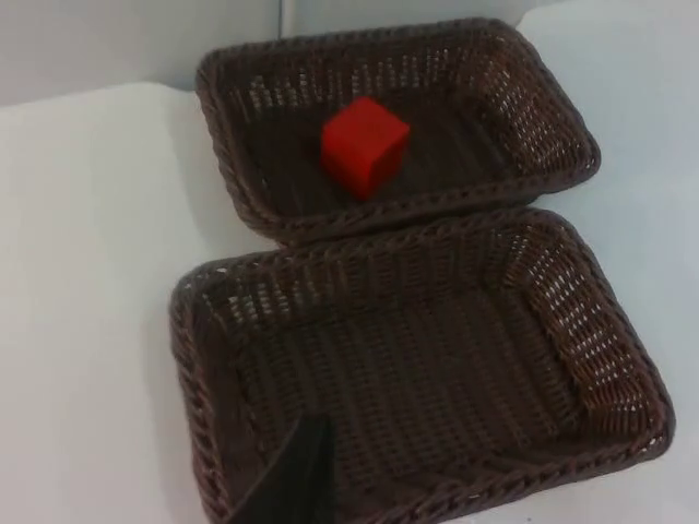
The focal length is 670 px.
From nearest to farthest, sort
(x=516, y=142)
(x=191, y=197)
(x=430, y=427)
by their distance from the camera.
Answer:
1. (x=430, y=427)
2. (x=191, y=197)
3. (x=516, y=142)

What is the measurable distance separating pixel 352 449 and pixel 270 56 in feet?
1.05

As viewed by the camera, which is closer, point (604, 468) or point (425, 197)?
point (604, 468)

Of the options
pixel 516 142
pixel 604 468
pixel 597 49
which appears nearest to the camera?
pixel 604 468

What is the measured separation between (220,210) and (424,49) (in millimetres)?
229

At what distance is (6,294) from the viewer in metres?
0.48

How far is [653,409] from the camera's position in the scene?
0.42 m

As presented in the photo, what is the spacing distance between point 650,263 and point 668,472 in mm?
179

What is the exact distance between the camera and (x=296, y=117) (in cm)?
58.4

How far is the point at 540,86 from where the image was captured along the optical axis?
574mm

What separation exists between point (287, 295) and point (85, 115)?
26.3 cm

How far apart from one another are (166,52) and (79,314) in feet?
0.83

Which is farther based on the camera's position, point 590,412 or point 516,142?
point 516,142

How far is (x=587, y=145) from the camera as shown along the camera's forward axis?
533 mm

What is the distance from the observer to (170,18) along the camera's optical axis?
1.857 feet

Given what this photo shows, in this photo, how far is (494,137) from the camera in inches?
23.66

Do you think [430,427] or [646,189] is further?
[646,189]

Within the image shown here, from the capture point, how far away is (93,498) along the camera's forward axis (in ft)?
1.36

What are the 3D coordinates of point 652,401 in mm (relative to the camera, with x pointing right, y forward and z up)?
(188, 427, -80)

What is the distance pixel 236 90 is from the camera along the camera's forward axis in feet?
1.80

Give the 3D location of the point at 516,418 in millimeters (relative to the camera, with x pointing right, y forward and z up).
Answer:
(111, 460, -99)

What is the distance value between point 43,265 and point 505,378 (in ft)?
1.13

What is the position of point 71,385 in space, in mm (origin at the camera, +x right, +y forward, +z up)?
(-188, 450, -74)
